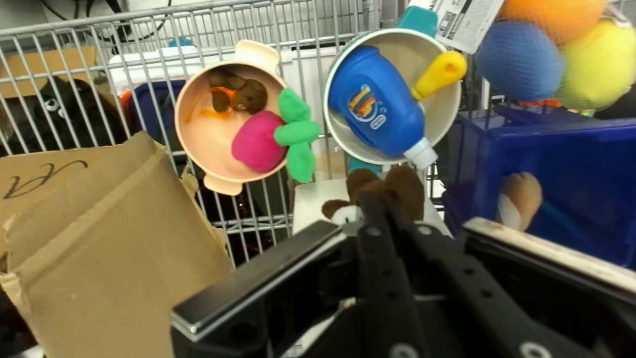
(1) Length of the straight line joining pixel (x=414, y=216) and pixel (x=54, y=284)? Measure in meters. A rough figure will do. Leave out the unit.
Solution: 0.24
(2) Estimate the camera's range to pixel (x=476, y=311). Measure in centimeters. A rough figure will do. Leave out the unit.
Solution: 8
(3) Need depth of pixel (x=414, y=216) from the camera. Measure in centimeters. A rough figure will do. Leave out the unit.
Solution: 17
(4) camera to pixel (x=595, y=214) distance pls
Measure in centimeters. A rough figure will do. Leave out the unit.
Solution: 34
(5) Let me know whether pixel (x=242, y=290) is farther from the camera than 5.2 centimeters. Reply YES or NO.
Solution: YES
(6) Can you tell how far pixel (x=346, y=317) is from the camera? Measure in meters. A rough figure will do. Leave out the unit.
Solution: 0.09
